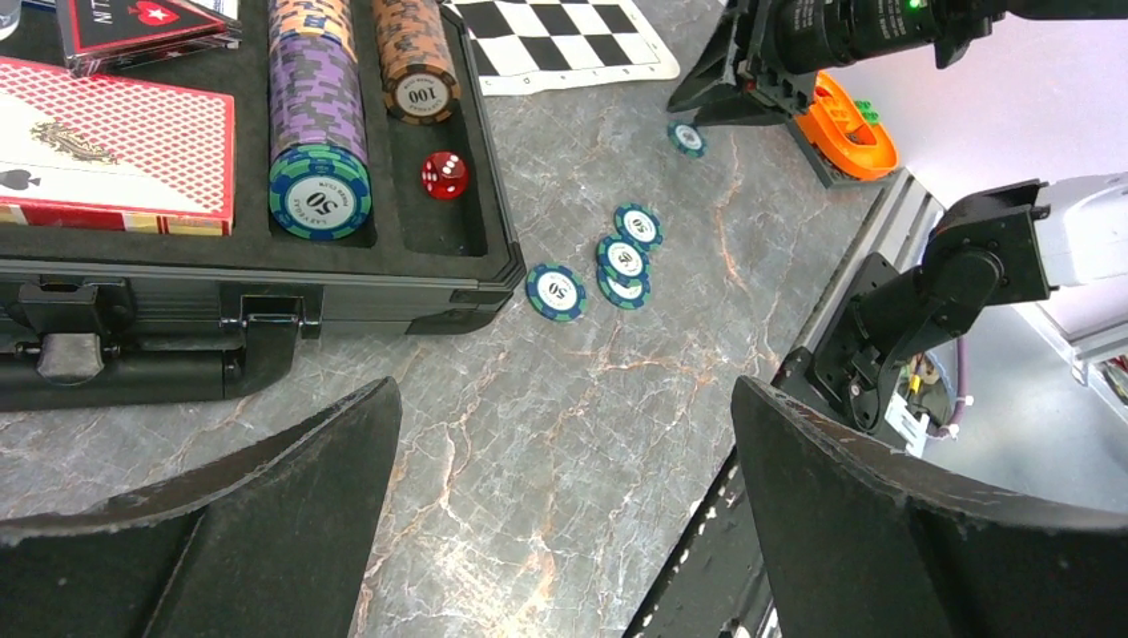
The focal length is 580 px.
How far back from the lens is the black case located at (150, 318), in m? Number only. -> 0.212
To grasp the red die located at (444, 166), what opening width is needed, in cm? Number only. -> 2.4
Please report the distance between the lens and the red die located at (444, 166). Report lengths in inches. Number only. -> 11.4
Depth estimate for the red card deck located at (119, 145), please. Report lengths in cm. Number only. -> 20.4
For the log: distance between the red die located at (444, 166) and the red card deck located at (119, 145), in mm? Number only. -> 131
